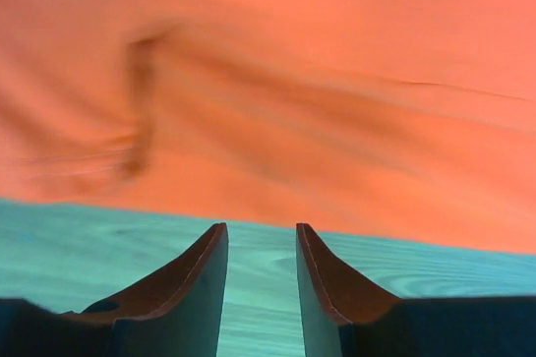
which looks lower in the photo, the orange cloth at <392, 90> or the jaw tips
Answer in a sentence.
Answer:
In the photo, the jaw tips appear lower than the orange cloth at <392, 90>.
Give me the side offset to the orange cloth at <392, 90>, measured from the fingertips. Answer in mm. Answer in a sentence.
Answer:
The side-to-side move that centers the gripper on the orange cloth at <392, 90> is 56 millimeters right.
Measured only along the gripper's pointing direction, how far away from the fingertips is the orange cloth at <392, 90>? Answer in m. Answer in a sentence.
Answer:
Depth-wise, along the approach, the orange cloth at <392, 90> lies in front of the fingers by 0.054 meters.
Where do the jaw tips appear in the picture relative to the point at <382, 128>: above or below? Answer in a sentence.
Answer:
The jaw tips appear below the point at <382, 128> in the picture.
